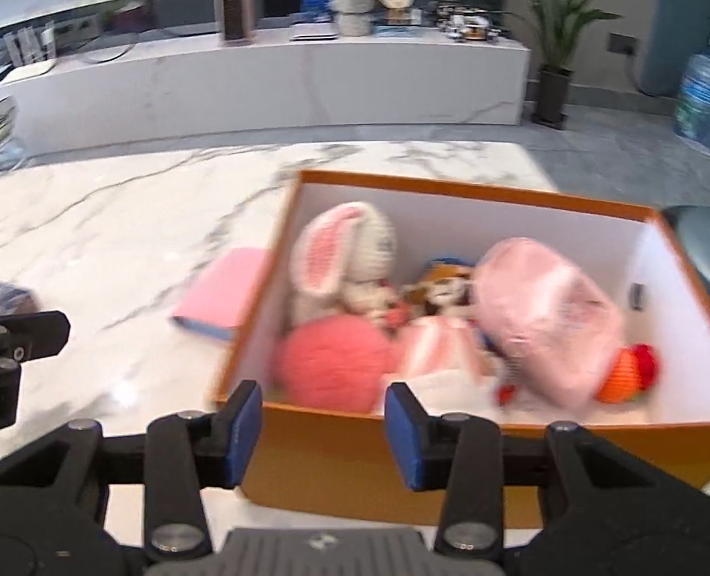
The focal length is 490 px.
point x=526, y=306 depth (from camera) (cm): 32
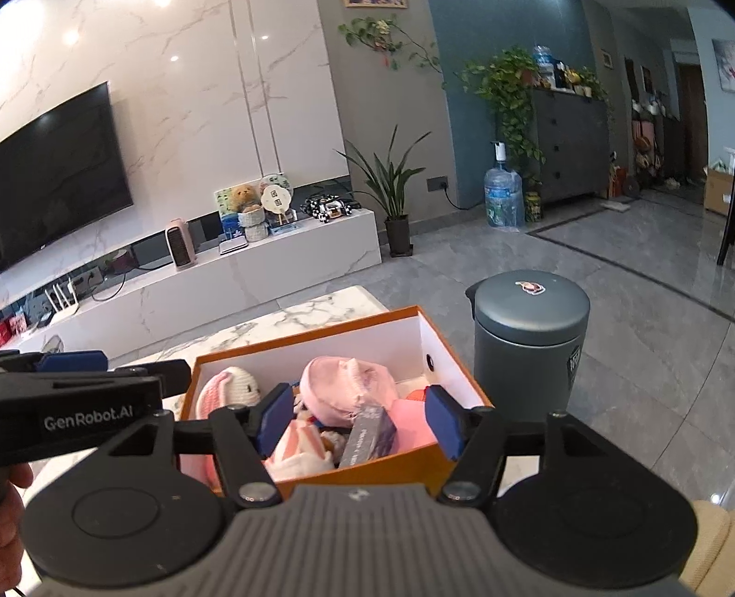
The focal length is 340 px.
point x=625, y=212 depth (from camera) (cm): 225
